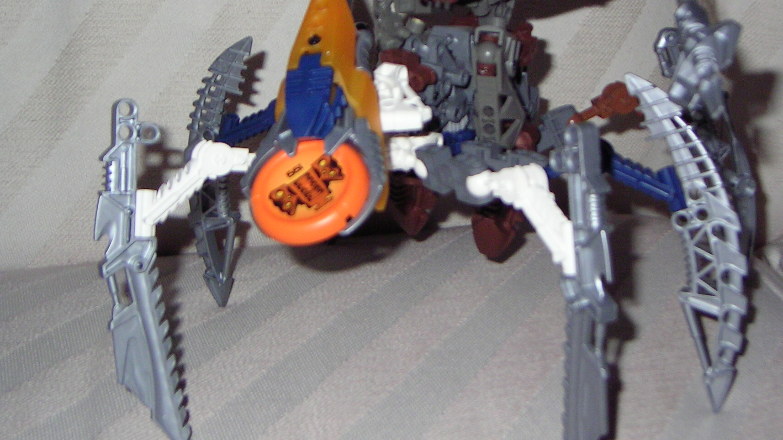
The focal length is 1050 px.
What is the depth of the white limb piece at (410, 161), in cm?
40.3
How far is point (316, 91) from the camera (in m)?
0.358
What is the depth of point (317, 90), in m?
0.358
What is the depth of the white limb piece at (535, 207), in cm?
36.2
